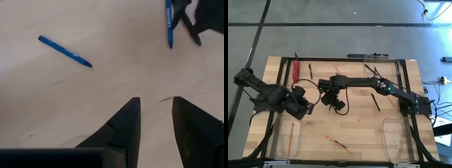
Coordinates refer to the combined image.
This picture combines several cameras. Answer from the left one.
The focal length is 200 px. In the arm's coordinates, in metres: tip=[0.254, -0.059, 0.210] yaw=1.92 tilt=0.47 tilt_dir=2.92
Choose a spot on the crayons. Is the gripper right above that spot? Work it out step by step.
Crayons: at (66, 52)
Going straight down, the gripper lands at: (106, 90)
Gap right in the image: about -0.060 m
Gap up in the image: about 0.058 m
Image right, in the arm's axes = (cos(yaw), sin(yaw)) = (cos(1.92), sin(1.92)) = (-0.342, 0.940)
Image up, in the arm's axes = (-sin(yaw), cos(yaw)) = (-0.940, -0.342)
Move = gap right * image right + gap up * image up = -0.060 * (-0.342, 0.940) + 0.058 * (-0.940, -0.342) = (-0.034, -0.076) m
Target = tip + move = (0.254, -0.059) + (-0.034, -0.076) = (0.220, -0.135) m
Distance to move = sqrt((-0.034)^2 + (-0.076)^2) = 0.083 m
Lined up (within 0.02 m)? 0.083 >= 0.02, so no
